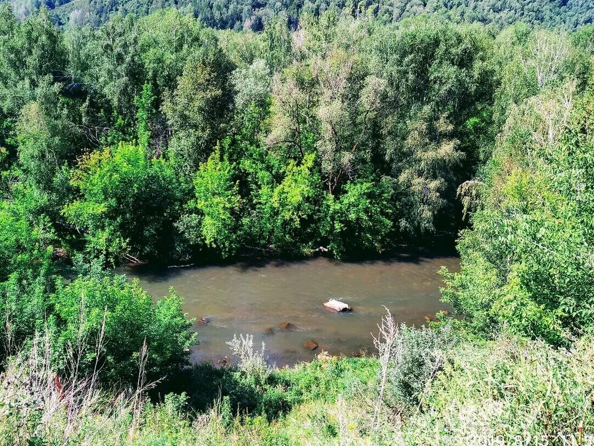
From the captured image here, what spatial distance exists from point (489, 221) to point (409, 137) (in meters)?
12.0

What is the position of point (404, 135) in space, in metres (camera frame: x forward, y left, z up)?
(30.95, -7.43, 6.03)

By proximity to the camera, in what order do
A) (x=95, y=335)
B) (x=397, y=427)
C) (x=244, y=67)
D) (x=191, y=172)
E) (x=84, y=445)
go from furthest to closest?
(x=244, y=67), (x=191, y=172), (x=95, y=335), (x=397, y=427), (x=84, y=445)

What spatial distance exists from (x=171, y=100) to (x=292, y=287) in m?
15.7

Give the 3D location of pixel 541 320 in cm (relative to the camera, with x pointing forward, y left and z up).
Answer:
(1156, -629, -251)

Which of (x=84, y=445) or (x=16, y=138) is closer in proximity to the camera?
(x=84, y=445)

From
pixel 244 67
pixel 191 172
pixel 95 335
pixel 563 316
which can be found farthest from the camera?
pixel 244 67

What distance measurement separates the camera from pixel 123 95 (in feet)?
107

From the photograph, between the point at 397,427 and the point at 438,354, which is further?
the point at 438,354

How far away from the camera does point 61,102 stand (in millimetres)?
32514

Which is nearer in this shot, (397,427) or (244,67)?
(397,427)

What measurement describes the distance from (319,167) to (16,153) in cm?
2253

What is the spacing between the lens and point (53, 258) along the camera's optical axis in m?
26.0

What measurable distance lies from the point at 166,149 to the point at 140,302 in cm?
1982

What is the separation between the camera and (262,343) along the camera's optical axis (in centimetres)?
2096

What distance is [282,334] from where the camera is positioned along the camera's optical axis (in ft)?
74.9

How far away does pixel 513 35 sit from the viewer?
45.5m

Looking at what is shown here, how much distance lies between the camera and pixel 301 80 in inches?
1210

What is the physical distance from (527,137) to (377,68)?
11.6 m

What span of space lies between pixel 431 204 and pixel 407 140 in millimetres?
4751

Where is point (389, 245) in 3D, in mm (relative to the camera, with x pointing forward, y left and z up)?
(33960, -6985, -1737)

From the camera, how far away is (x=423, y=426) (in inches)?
278

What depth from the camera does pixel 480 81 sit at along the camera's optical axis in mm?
32404
